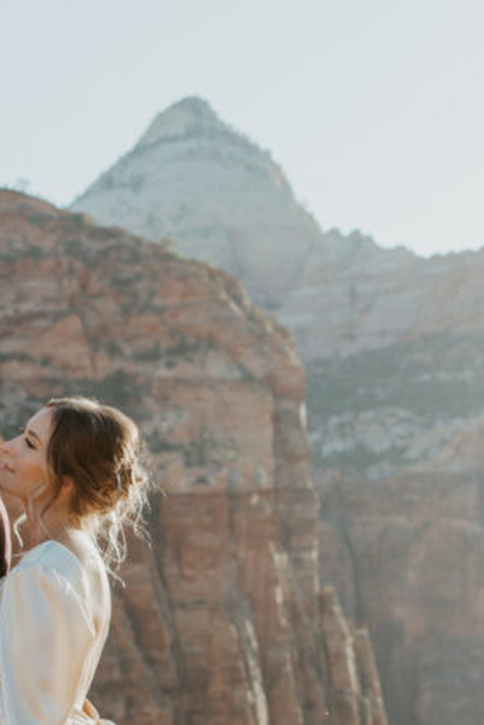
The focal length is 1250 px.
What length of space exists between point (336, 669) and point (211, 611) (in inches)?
245

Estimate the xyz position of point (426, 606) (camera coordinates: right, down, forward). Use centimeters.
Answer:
(864, 1134, 5819)

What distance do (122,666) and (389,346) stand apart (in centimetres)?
5224

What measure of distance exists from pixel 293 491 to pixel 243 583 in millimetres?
5097

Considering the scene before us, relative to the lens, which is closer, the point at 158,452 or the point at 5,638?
the point at 5,638

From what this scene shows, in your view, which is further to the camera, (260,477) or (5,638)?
(260,477)

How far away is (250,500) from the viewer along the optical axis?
3532 cm

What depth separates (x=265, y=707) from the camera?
33969 mm

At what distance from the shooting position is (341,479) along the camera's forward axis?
202 feet

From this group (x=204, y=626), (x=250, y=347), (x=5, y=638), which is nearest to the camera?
(x=5, y=638)

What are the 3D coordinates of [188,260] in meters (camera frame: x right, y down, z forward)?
(-1.83, -3.37, 43.26)

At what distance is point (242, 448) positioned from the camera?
37.2 meters

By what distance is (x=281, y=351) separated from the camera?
41.3 metres

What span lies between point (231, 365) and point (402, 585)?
23603 millimetres

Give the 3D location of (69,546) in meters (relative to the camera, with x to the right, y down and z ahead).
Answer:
(-0.46, 0.49, 3.30)

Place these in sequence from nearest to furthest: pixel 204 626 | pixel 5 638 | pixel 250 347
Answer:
pixel 5 638, pixel 204 626, pixel 250 347

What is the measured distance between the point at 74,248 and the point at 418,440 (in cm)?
2876

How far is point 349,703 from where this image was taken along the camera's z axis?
3683 cm

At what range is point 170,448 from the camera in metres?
35.6

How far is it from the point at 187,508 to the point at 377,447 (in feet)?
108

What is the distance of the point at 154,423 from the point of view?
3612 cm

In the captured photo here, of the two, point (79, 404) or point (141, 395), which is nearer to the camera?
point (79, 404)

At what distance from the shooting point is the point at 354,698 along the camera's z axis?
37270 mm
